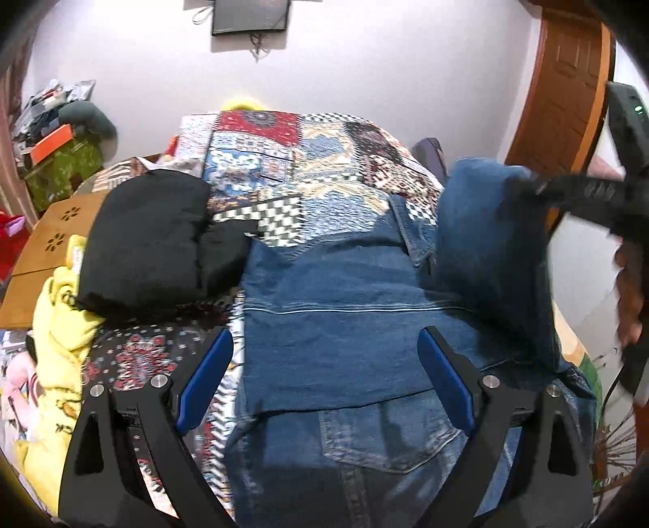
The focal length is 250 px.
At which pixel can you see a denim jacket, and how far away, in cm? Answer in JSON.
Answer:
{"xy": [345, 325], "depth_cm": 24.9}

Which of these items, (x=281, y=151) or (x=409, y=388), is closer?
(x=409, y=388)

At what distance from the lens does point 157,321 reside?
25.4 centimetres

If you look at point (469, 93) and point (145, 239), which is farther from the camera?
point (469, 93)

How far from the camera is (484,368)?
206mm

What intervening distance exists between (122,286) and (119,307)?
0.120 feet

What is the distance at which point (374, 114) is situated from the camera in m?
1.374

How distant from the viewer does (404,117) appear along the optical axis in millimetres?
1411

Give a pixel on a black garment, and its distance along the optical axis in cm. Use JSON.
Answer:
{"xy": [149, 235], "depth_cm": 26.0}

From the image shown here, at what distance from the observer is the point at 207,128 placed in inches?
20.50

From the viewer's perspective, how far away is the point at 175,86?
0.960 m

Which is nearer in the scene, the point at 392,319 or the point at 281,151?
the point at 392,319

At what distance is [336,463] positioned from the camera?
135 millimetres

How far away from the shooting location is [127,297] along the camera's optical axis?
0.714 ft

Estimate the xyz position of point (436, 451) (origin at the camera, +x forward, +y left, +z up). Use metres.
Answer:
(0.133, -0.084, -0.143)

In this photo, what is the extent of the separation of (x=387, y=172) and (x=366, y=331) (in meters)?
0.464

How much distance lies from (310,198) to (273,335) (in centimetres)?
26.9

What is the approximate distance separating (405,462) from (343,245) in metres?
0.271

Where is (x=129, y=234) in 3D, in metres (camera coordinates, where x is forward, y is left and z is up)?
(0.252, 0.258, 0.036)
